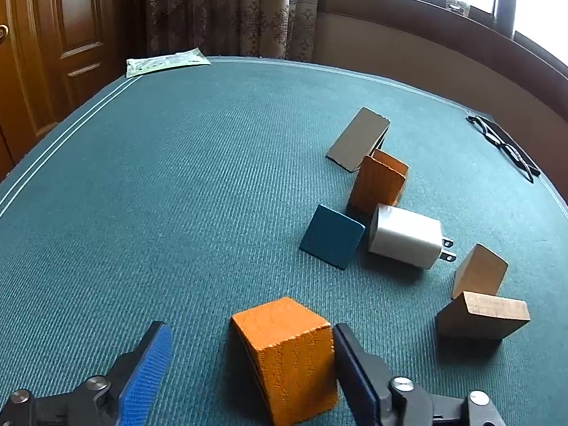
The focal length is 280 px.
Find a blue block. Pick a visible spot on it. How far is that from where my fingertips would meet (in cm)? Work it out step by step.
Where the fingertips would meet: at (247, 324), depth ≈ 13.1 cm
Blue block: at (331, 237), depth ≈ 15.0 cm
Forward = object depth − fingertip depth = 15.0 − 13.1 = 1.9 cm
Right of the fingertips ≈ 4.6 cm
Down from the fingertips ≈ -4.2 cm
Straight-line distance = √(forward² + right² + down²) = √(1.9² + 4.6² + (-4.2)²) = 6.5 cm
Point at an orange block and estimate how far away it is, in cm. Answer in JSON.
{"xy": [288, 341], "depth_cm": 9.3}
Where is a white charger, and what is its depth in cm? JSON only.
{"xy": [403, 235], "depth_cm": 13.9}
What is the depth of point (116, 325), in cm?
12.4
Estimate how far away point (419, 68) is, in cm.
56.0
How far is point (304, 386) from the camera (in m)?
0.10
